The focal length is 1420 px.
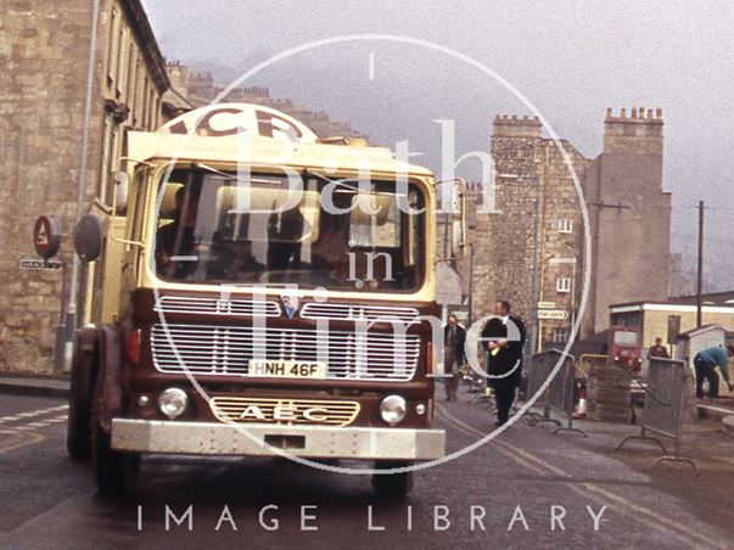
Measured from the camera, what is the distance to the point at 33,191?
40020 millimetres

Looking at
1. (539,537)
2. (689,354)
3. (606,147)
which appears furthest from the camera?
(606,147)

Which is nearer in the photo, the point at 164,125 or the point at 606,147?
the point at 164,125

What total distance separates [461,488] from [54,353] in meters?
28.5

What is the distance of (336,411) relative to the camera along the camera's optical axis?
33.3ft

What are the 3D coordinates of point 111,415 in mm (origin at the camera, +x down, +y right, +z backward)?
(996, -1810, -10074)

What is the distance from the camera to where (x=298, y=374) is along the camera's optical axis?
398 inches

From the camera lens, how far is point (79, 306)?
39.0 metres

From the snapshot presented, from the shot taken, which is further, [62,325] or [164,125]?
[62,325]

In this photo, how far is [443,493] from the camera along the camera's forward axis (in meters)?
11.6

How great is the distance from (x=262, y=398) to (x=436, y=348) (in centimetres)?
139

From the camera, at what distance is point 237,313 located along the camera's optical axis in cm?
1011

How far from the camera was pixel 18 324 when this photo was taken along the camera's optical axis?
39.5 metres

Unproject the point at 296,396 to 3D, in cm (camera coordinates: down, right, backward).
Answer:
(86, -50, -1006)

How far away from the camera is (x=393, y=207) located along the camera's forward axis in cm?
1072

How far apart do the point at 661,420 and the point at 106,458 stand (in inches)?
369

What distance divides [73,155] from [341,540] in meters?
32.7

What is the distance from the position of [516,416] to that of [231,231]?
15.5 meters

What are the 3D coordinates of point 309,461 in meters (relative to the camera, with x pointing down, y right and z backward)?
(1.68, -0.52, -12.82)

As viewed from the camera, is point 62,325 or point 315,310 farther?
point 62,325

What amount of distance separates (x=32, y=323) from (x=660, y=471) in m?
27.3

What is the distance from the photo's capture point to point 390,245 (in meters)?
10.7

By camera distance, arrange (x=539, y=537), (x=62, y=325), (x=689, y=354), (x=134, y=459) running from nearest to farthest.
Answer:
(x=539, y=537)
(x=134, y=459)
(x=62, y=325)
(x=689, y=354)
